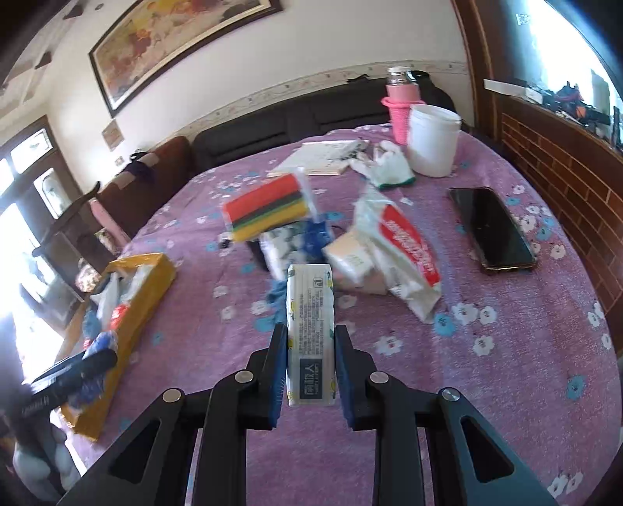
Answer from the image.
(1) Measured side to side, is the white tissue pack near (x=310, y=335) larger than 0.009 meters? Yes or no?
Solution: Yes.
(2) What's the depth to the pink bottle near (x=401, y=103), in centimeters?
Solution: About 37.4 centimeters.
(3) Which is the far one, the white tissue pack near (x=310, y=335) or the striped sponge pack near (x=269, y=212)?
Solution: The striped sponge pack.
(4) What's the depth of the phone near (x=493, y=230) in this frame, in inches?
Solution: About 8.5 inches.
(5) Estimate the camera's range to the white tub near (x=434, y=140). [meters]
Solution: About 0.283 meters.
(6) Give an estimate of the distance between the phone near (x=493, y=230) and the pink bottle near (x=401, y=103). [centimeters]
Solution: About 33.1 centimeters.
